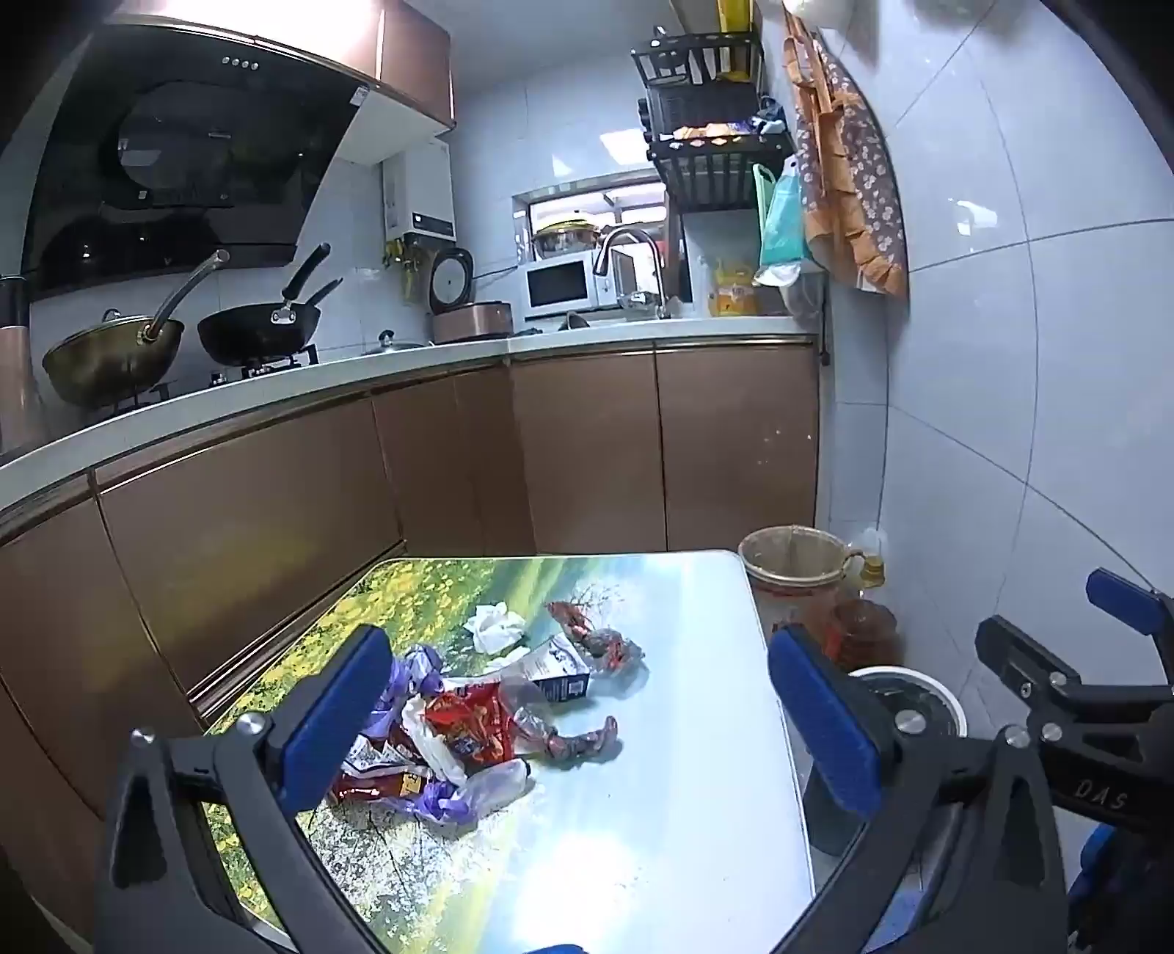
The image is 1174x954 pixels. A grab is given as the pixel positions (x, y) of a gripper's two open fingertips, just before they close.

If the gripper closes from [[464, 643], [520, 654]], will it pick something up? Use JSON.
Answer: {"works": true}

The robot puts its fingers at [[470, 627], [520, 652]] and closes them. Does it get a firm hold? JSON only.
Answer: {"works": true}

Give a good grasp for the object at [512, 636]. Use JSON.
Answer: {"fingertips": [[470, 654], [528, 617]]}

